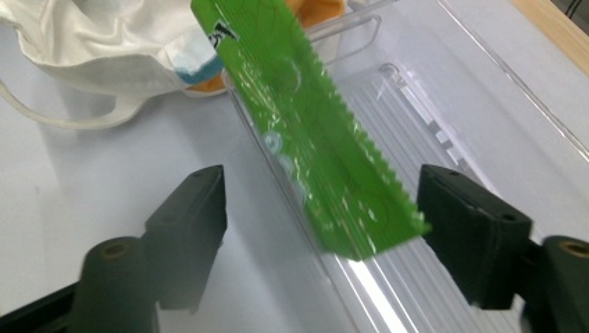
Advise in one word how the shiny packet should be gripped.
Gently

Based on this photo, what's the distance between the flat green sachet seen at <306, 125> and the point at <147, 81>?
Around 14.1 cm.

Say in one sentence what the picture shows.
A shiny green packet is near a gripper's two dark fingers, above the edge of a clear plastic tray, with a white cloth item on the pale surface behind.

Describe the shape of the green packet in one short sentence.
It is a long, narrow rectangle with a zigzag edge.

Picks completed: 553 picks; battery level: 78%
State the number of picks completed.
553 picks

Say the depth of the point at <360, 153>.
The camera is 10.8 cm from the point at <360, 153>.

